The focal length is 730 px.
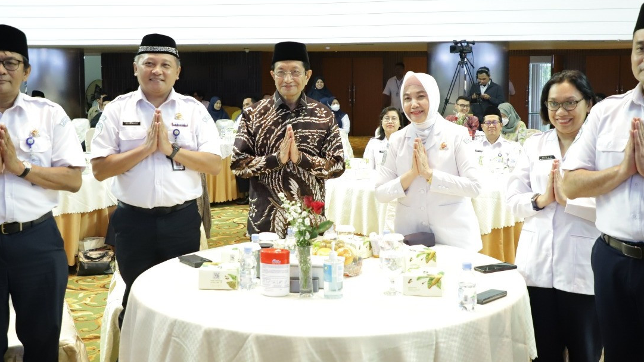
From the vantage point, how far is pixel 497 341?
7.77 feet

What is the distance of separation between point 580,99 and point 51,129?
2.26 meters

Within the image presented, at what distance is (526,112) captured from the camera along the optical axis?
2013cm

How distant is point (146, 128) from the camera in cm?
342

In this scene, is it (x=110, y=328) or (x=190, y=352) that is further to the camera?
(x=110, y=328)

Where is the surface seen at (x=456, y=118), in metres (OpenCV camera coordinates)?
(1.75, -0.81, 9.49)

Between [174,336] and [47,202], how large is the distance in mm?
1063

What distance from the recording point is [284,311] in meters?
2.38

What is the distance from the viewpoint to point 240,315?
7.62 ft

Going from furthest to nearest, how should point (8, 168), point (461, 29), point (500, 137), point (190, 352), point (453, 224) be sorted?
point (461, 29) → point (500, 137) → point (453, 224) → point (8, 168) → point (190, 352)

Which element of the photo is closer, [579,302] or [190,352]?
[190,352]

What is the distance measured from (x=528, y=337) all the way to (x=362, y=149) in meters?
14.9

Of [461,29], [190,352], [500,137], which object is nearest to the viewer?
[190,352]

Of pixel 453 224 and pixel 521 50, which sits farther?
pixel 521 50

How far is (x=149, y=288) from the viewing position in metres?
2.65

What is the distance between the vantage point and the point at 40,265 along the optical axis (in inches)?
117

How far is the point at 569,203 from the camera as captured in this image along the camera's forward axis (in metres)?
3.03

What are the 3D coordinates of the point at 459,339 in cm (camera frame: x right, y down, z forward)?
(42, 49, 224)

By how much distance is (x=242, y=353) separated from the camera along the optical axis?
2166mm

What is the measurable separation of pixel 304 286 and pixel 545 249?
1.15 meters

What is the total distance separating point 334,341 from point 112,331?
192 centimetres

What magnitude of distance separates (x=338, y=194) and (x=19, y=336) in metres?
3.47

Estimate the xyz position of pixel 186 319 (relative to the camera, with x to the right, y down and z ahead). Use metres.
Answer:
(-0.43, 0.44, 2.29)
